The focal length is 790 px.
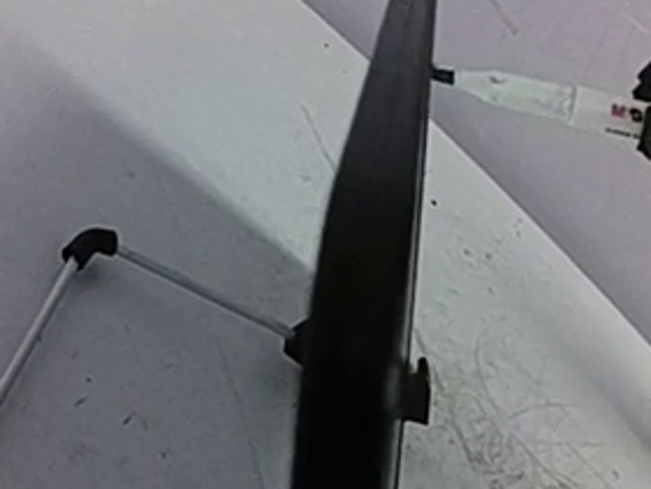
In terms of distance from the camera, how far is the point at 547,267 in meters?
0.624

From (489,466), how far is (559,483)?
57 mm

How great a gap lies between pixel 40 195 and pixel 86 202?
2.3 cm

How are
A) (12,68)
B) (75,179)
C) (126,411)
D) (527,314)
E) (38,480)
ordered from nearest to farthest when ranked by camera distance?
(38,480) < (126,411) < (75,179) < (12,68) < (527,314)

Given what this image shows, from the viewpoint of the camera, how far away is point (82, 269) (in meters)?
0.313

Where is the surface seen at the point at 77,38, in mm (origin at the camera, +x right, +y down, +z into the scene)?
(-146, -124, 443)

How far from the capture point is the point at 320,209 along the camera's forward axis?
0.465 metres

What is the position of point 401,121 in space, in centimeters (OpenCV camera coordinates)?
(0.6, -1.0, 6.4)

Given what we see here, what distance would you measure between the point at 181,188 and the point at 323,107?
203mm

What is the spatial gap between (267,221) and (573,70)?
38.7 centimetres

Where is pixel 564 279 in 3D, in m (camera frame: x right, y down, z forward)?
(0.197, 0.027, 0.631)

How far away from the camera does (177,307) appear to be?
33.3 cm

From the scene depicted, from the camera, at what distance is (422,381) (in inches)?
15.82

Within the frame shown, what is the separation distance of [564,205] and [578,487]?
1.060 feet

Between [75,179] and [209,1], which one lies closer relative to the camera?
[75,179]

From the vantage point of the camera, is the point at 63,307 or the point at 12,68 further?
the point at 12,68

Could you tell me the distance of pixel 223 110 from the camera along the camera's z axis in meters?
0.482

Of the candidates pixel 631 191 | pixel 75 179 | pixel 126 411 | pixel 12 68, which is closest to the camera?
pixel 126 411

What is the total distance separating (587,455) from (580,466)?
18 mm

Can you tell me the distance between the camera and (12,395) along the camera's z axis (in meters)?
0.251

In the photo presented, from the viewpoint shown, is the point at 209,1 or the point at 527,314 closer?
the point at 527,314

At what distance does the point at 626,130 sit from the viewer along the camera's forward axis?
18.2 cm

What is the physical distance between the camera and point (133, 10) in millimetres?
509
